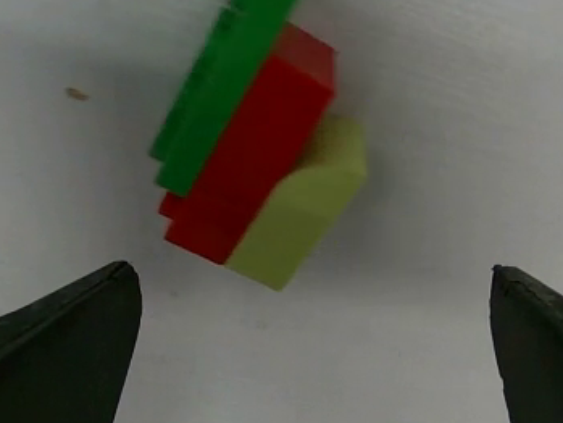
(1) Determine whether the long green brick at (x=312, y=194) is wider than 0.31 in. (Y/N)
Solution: Y.
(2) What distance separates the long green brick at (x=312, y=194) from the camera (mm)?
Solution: About 172 mm.
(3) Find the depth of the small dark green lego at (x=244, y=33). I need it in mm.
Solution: About 147 mm.
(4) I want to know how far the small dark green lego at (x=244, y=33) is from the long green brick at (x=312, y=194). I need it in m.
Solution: About 0.047 m.
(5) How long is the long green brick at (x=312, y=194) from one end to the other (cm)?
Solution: About 5.5 cm.
